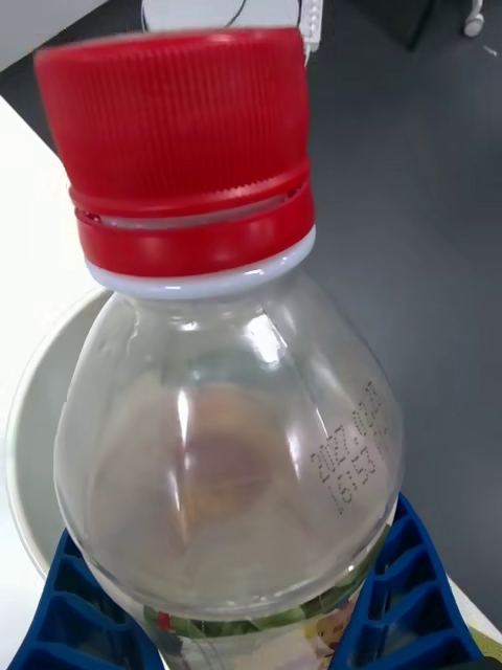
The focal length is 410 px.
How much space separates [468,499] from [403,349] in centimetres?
44.1

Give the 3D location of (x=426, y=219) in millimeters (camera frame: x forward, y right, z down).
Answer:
(1321, 579, -385)

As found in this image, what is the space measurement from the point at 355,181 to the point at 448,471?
93.3cm

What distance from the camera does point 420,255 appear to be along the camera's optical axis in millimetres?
1287

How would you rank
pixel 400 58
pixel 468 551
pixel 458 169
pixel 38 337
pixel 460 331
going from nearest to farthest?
pixel 38 337 < pixel 468 551 < pixel 460 331 < pixel 458 169 < pixel 400 58

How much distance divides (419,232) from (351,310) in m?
0.35

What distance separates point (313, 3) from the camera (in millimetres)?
1492

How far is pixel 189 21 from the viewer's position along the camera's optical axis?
1.45 metres

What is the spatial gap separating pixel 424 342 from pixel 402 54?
42.88 inches

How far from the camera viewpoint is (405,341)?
121.6 centimetres

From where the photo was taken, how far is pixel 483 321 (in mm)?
1230

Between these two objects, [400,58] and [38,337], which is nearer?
[38,337]

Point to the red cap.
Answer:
[183,148]

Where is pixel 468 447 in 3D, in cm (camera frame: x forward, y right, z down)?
(113.6, 61.6, 30.3)

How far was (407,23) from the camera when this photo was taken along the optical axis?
5.013 ft

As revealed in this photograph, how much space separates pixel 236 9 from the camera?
1.47 meters

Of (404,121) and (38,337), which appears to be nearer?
(38,337)

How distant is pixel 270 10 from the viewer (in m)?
1.48
